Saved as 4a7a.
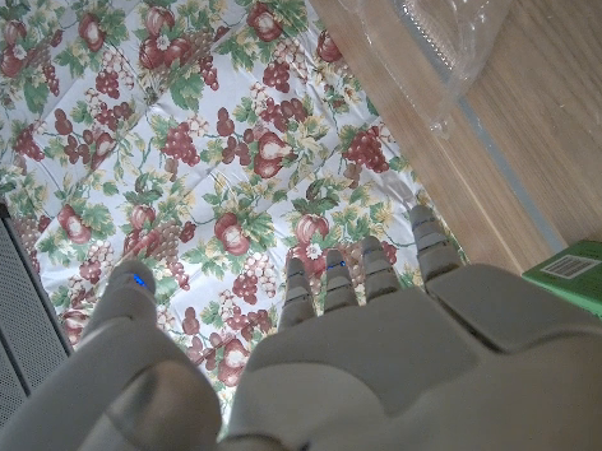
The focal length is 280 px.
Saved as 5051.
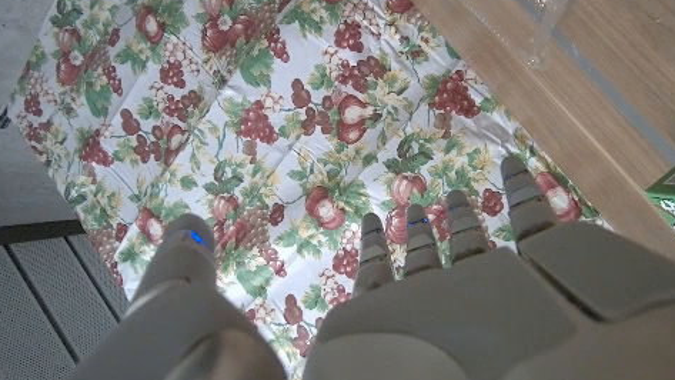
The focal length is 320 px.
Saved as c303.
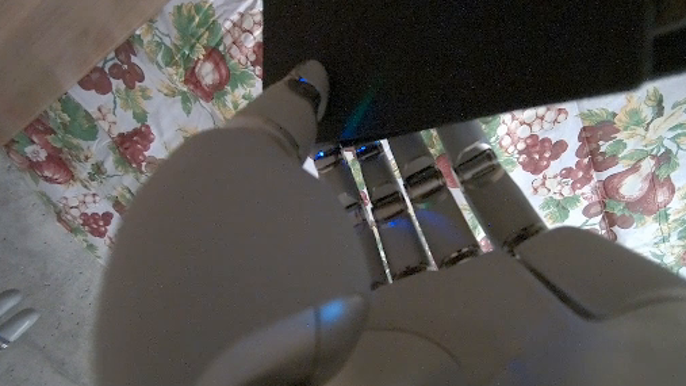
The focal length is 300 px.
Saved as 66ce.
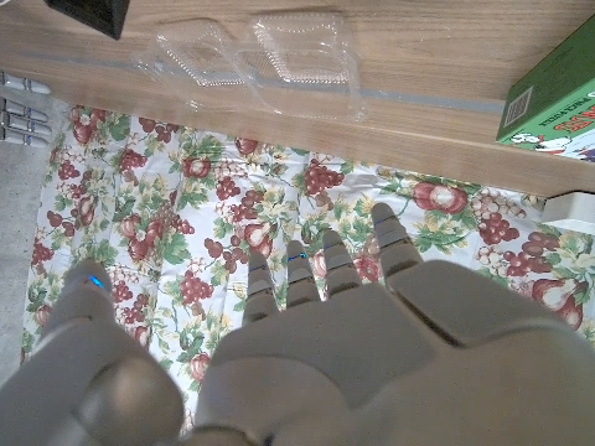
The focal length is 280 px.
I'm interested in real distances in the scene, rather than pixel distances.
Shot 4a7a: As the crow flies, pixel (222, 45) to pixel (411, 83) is 47.0 cm.
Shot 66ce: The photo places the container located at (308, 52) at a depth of 32.6 cm.
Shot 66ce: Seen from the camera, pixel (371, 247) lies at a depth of 62.1 cm.
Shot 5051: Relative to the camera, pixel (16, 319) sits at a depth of 126.4 cm.
